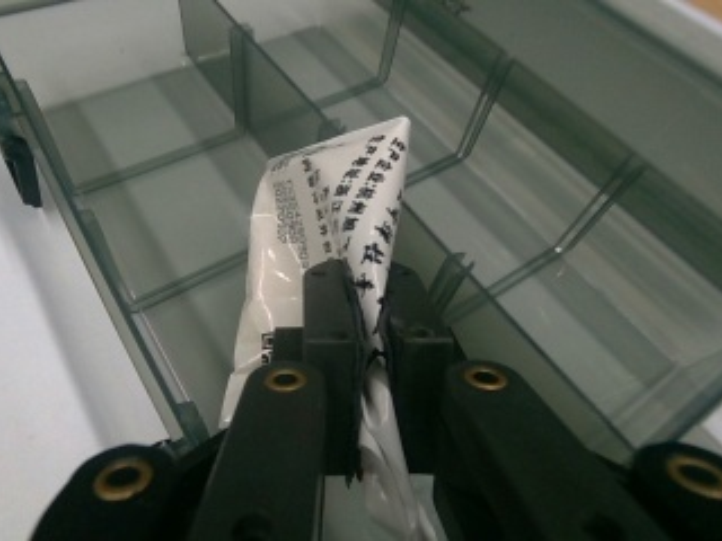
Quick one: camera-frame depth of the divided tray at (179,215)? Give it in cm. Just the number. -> 15.2
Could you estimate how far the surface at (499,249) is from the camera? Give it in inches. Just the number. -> 6.4
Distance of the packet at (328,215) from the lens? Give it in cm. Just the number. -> 9.8
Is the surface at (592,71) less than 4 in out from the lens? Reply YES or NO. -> NO
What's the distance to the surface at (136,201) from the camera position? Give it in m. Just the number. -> 0.152
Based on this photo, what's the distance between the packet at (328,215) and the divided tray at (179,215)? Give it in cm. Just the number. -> 7.5
